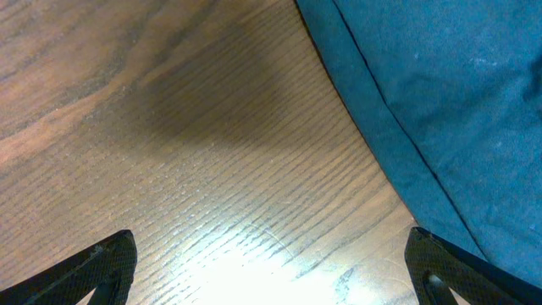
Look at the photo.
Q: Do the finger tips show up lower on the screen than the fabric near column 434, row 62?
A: Yes.
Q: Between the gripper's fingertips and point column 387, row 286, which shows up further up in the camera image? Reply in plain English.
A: In the camera image, the gripper's fingertips appear further up.
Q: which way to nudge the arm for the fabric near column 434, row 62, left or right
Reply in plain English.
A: Compared with the jaws, the fabric is off to the right.
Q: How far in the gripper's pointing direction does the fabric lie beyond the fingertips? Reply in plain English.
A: The forward distance from the fingertips along the gripper's axis to the fabric is 11.8 cm.
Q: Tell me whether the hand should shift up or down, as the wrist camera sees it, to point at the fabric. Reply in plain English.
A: To be aimed dead at the fabric, I should move in my camera view up.
